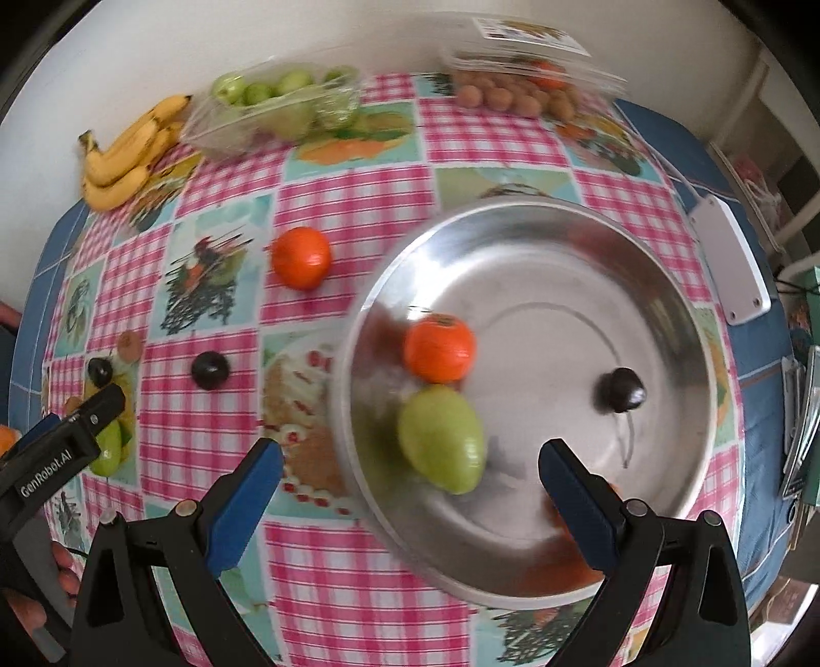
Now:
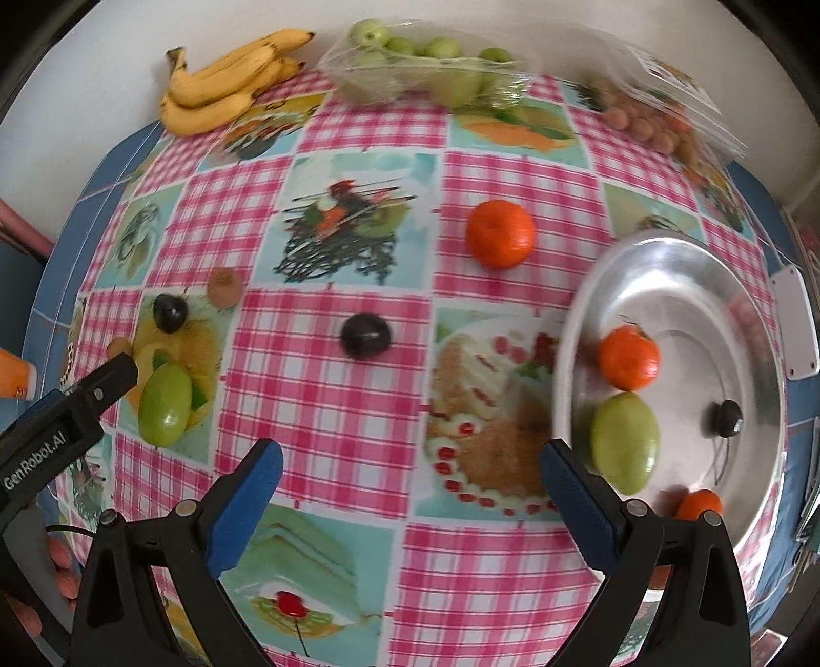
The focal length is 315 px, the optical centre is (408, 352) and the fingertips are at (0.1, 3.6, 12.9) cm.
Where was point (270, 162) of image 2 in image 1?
[157, 232]
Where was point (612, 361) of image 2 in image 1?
[412, 356]
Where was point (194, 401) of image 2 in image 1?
[123, 439]
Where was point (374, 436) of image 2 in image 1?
[230, 450]
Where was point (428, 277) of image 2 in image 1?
[257, 310]
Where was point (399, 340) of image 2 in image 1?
[238, 369]
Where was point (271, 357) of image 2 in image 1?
[163, 397]
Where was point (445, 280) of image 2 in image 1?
[269, 310]
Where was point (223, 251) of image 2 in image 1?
[131, 316]
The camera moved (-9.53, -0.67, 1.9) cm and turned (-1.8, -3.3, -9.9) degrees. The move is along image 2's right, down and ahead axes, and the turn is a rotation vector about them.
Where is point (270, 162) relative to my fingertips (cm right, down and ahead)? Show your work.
In image 1: (157, 232)
Lens distortion: too large to triangulate
Estimated depth ≈ 21.4 cm
Right of the camera ≈ -11.8 cm
Down from the camera ≈ -16.2 cm
Offset = (right, down, depth) - fingertips = (-11.8, -16.2, 21.4) - (0.1, 3.6, 12.9) = (-11.9, -19.8, 8.5) cm
Is that point where the fingertips would close? no
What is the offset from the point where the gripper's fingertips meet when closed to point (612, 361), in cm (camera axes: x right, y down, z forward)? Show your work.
In image 1: (412, 356)
Lens distortion: too large to triangulate
Estimated depth ≈ 13.6 cm
Right of the camera ≈ 10.4 cm
Down from the camera ≈ 0.5 cm
Offset = (right, down, depth) - fingertips = (10.4, 0.5, 13.6) - (0.1, 3.6, 12.9) = (10.3, -3.1, 0.7) cm
Is that point where the fingertips would close? no
